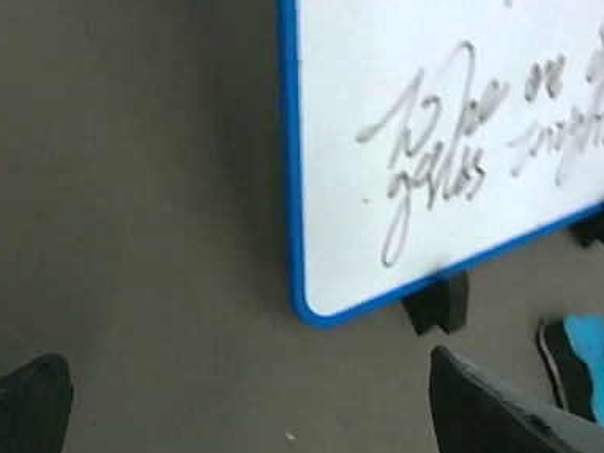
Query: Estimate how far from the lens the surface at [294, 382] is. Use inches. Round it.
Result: 11 inches
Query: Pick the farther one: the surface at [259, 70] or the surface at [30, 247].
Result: The surface at [259, 70]
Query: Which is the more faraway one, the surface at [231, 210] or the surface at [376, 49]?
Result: The surface at [231, 210]
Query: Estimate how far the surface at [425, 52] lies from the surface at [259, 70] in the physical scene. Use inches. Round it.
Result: 4 inches
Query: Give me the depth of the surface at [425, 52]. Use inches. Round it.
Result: 10 inches
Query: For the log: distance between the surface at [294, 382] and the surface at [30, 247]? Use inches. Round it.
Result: 5 inches
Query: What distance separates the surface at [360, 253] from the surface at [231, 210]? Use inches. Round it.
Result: 3 inches
